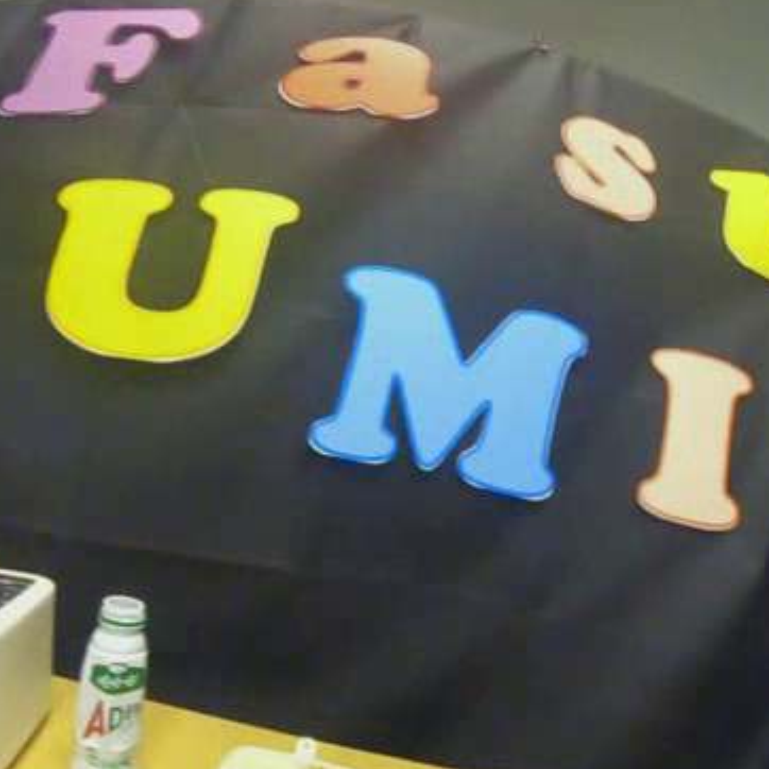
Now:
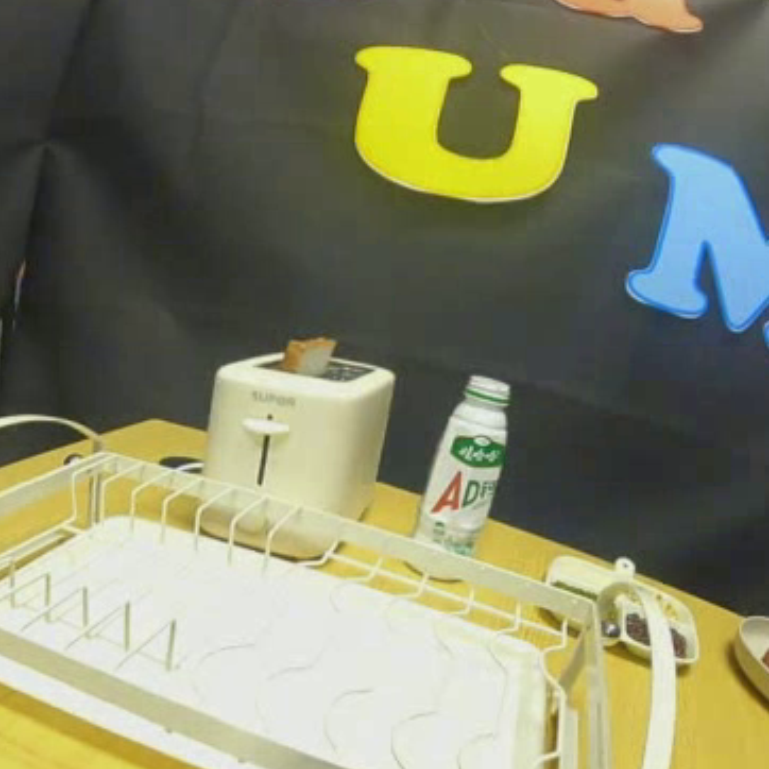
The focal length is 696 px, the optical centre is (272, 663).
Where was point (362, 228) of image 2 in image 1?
[52, 396]
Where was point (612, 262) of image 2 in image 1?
[297, 412]
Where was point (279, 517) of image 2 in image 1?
out of view
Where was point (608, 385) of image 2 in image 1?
[294, 547]
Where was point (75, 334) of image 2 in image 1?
out of view
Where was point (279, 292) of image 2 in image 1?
out of view
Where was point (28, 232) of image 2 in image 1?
out of view
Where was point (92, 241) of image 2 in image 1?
out of view
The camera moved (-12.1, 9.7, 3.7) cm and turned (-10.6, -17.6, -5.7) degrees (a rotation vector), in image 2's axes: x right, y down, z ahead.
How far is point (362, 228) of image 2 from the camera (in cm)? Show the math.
Same point in image 1: (52, 396)
Lens distortion: too large to triangulate
Depth: about 73.9 cm
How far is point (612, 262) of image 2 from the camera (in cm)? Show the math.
Same point in image 1: (297, 412)
Lens distortion: too large to triangulate
Depth: about 66.6 cm
